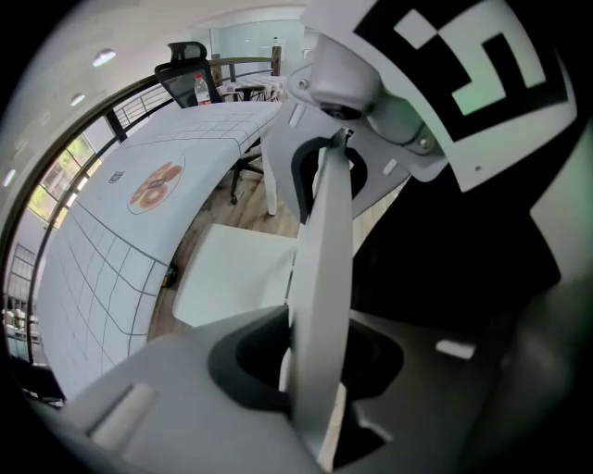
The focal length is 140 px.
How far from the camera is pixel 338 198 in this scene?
9.7 centimetres

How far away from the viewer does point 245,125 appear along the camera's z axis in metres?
0.311

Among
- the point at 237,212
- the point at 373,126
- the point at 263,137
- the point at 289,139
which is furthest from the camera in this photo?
the point at 237,212

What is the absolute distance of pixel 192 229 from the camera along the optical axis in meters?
0.956

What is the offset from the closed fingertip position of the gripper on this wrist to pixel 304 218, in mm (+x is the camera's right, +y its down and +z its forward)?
(-4, -73, 28)

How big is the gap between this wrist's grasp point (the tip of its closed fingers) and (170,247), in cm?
21.7

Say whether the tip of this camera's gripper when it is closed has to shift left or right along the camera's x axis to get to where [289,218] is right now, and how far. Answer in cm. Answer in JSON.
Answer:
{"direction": "left", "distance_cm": 9.1}

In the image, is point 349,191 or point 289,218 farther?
point 289,218

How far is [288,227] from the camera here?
1.047m

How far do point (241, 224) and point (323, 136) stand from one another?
1.050 metres

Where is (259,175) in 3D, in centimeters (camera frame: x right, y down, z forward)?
(-39.1, -60.0, 126.7)

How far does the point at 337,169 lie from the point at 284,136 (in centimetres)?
4.9

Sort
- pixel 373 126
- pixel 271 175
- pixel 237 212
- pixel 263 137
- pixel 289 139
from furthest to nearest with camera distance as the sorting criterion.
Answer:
pixel 237 212 > pixel 271 175 > pixel 263 137 > pixel 289 139 > pixel 373 126

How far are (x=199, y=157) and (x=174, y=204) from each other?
126 millimetres

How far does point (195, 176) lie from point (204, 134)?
0.627 ft

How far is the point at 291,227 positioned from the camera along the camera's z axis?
104.9 centimetres

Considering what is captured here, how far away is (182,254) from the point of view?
863mm

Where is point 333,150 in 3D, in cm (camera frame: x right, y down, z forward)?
(3.0, -7.9, 11.3)

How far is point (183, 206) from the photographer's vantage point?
186mm

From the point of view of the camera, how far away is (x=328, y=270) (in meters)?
0.079

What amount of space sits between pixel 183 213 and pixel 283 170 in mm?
196

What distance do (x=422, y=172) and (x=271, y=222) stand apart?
1030 mm

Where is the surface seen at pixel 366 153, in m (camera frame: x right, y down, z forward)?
(0.041, -0.053, 0.075)

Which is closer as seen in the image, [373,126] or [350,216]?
[373,126]

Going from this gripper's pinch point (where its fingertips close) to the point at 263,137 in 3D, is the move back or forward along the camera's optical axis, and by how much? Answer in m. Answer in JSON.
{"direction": "forward", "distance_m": 0.434}

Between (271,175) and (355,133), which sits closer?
(355,133)

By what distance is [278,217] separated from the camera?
1.077 meters
